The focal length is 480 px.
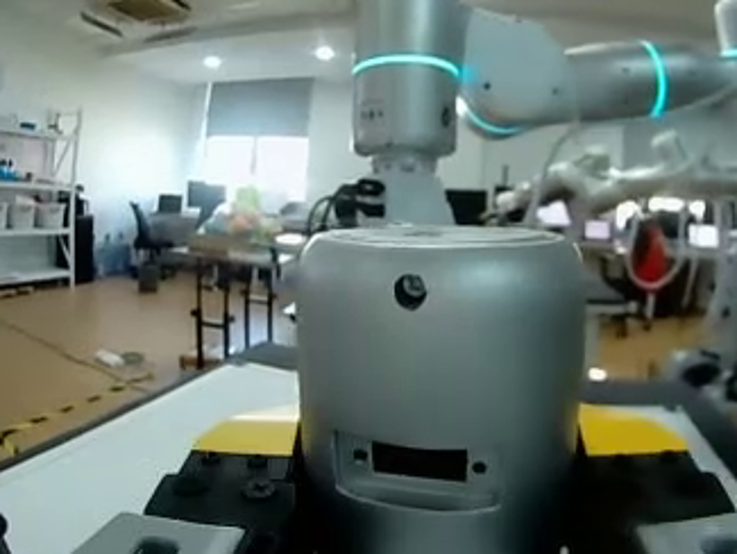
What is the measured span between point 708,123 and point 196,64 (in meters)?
5.63

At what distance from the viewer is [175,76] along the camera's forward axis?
17.165ft

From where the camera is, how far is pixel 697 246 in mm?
3822

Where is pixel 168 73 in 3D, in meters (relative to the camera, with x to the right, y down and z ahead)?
(-2.521, -2.328, 5.127)

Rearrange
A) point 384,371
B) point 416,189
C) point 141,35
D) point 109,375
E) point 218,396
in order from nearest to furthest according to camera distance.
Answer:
point 384,371
point 416,189
point 218,396
point 109,375
point 141,35

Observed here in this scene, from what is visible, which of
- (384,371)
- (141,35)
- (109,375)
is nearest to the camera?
(384,371)

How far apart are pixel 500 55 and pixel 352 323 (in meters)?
0.40

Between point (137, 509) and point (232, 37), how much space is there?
179.06 inches

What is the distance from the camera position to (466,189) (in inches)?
191.26

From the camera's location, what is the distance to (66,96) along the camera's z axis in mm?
4111

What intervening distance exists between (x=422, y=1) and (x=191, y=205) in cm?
570.4

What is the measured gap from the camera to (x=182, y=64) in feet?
15.89

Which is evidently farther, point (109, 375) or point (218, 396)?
point (109, 375)

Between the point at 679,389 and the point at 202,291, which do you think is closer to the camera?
the point at 679,389

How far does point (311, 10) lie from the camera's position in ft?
12.11

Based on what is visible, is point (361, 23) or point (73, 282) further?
point (73, 282)

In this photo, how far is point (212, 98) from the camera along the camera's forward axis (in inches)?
211.09

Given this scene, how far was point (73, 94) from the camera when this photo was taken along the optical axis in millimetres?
4183

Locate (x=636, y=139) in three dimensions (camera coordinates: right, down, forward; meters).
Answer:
(2.735, -1.366, 4.241)

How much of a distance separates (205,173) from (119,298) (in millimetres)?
2043

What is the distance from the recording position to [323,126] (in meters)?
5.18

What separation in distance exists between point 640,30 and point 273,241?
11.177ft

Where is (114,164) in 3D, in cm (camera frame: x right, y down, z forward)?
(-296.1, -114.7, 487.1)
